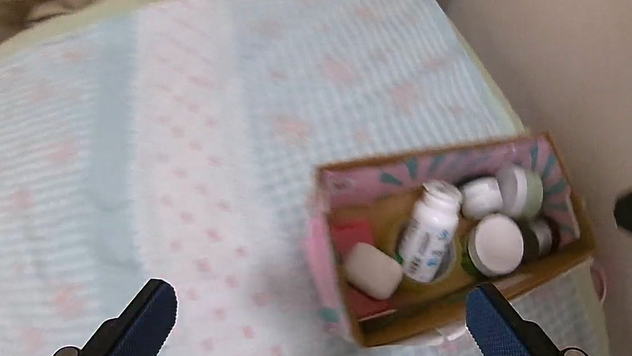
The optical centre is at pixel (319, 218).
Assuming the axes x right, y down, z forward, what is the location of the white pill bottle in centimeters relative to the camera?
(10.4, 4.7, 32.5)

